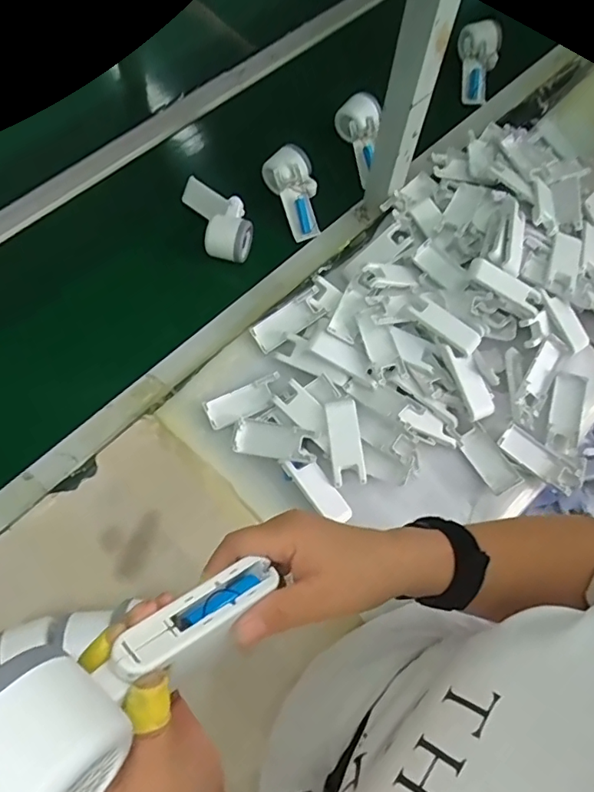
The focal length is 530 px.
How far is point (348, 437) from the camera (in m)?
0.637
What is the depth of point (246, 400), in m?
0.671
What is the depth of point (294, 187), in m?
0.753
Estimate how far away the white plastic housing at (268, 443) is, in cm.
64.1
